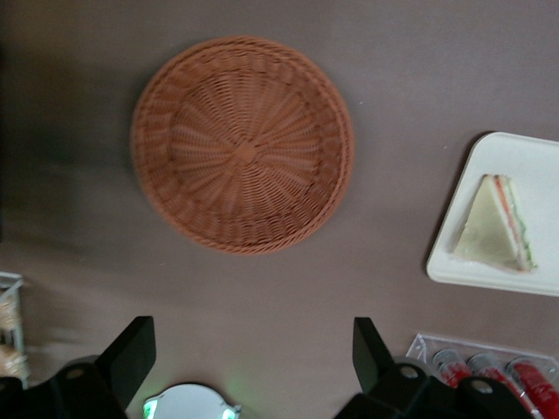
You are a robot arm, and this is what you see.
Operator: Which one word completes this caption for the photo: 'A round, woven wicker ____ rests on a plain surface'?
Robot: Basket
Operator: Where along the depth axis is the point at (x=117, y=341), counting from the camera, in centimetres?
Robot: 12.5
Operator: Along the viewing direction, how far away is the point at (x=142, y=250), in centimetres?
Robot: 56.8
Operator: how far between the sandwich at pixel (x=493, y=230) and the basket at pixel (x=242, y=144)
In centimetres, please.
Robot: 39.6
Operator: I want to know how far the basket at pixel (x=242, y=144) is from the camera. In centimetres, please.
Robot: 48.3
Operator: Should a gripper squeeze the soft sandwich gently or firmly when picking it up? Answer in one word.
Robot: Gently
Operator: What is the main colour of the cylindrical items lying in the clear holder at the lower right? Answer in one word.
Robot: Red
